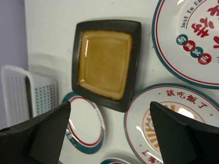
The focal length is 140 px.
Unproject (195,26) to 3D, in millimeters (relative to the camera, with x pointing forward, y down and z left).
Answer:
(225, -96, -142)

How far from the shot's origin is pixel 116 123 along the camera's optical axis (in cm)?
35.4

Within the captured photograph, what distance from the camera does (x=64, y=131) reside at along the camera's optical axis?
128 mm

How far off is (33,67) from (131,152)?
0.528 meters

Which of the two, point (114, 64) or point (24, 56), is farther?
point (24, 56)

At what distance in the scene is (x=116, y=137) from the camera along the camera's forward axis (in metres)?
0.361

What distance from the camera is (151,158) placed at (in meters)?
0.306

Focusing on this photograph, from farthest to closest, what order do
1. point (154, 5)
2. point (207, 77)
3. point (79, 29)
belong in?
1. point (79, 29)
2. point (154, 5)
3. point (207, 77)

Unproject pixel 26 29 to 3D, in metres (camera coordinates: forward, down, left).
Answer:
(0.615, -0.249, 0.393)

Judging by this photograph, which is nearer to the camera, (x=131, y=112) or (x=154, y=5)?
(x=154, y=5)

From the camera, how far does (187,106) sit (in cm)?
24.7

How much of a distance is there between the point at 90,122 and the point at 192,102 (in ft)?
0.932

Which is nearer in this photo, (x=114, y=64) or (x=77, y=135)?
(x=114, y=64)

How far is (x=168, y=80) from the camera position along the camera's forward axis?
0.861 feet

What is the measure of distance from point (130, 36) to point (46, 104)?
0.348 m

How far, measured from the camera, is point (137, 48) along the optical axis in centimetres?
27.5

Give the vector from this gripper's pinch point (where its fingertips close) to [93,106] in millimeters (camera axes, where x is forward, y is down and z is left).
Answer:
(248, 46, 52)

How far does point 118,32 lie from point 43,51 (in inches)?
14.02

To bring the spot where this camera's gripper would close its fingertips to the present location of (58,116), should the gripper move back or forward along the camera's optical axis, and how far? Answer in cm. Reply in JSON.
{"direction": "back", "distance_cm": 3.5}

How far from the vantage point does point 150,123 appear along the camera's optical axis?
11.65 inches

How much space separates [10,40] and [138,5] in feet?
1.908

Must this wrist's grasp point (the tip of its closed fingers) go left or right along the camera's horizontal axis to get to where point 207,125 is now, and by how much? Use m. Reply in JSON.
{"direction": "right", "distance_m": 0.058}

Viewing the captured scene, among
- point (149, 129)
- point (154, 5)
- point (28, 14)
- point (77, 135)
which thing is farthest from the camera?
point (28, 14)

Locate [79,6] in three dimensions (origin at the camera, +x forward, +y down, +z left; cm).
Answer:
(37.6, -21.4, 9.0)

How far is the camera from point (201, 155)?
0.065 meters

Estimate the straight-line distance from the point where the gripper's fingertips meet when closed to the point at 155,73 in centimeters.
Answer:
16.4

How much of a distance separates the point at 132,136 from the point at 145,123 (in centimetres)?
5.7
